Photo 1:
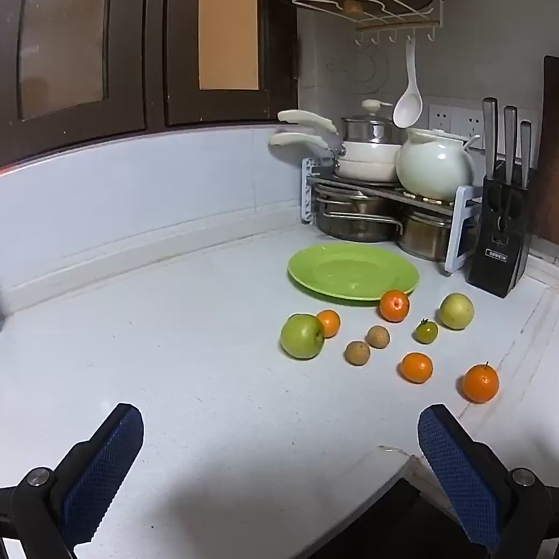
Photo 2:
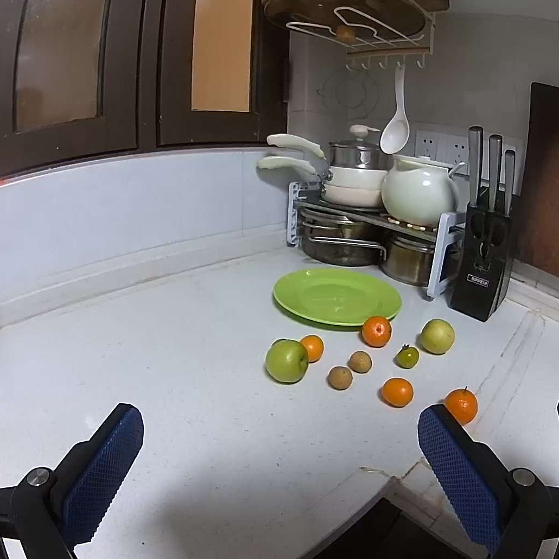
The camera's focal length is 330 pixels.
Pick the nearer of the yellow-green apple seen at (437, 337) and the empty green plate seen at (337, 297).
the yellow-green apple
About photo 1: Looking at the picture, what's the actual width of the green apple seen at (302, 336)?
5.0 centimetres
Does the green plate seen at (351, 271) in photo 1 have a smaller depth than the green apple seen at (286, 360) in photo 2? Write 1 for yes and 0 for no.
0
